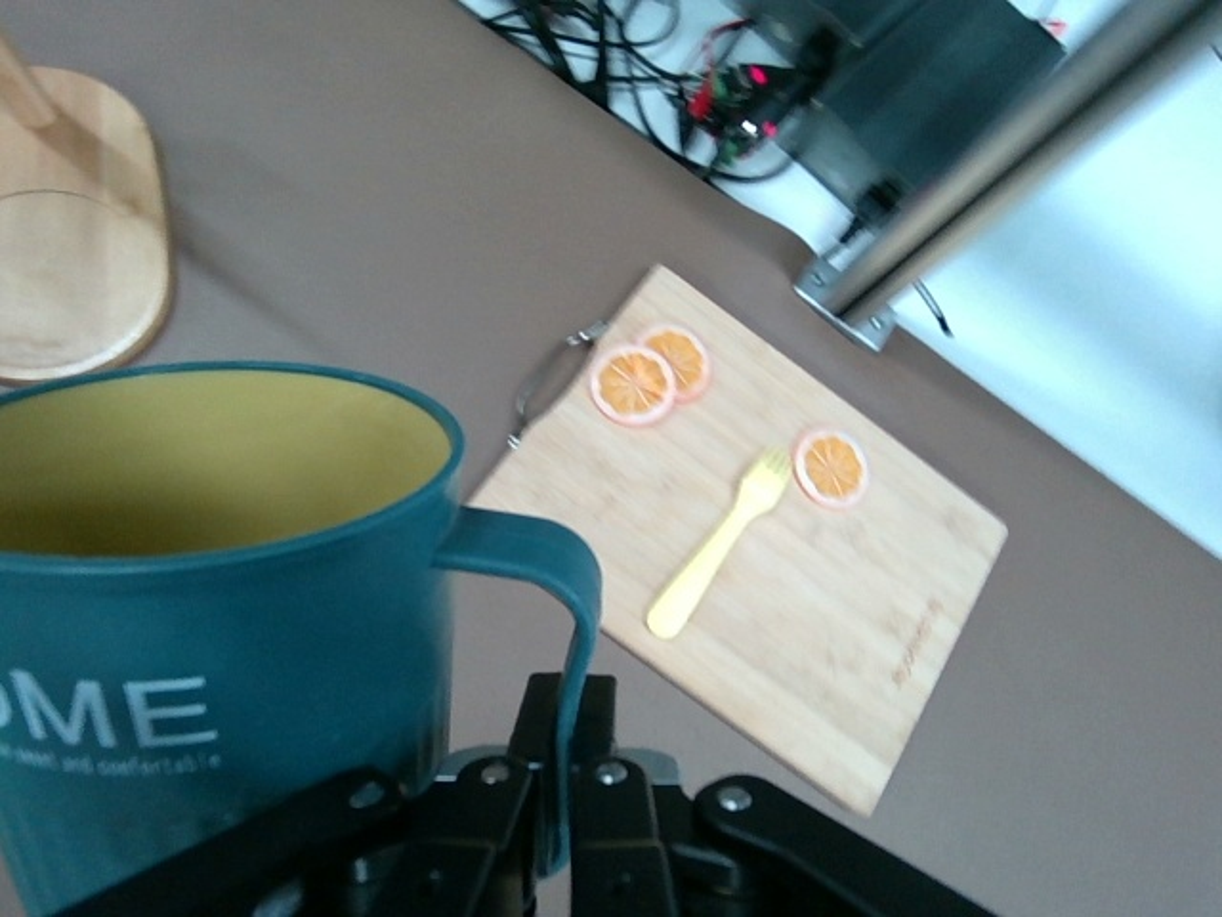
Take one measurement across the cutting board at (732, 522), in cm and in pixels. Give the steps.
Real size ≈ 32.5 cm
Endpoints: (562, 395), (939, 676)
Size in the image = sqrt((939 - 562)^2 + (676 - 395)^2) = 470 px
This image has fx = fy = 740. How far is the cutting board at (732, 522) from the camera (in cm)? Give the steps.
Depth = focal length * real size / size in the image = 740 * 32.5 / 470 = 51.2 cm
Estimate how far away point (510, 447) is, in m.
0.49
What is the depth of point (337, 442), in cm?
14.3
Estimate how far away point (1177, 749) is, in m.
0.56
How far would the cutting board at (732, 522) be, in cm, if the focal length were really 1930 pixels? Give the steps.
Depth = focal length * real size / size in the image = 1930 * 32.5 / 470 = 133.5 cm
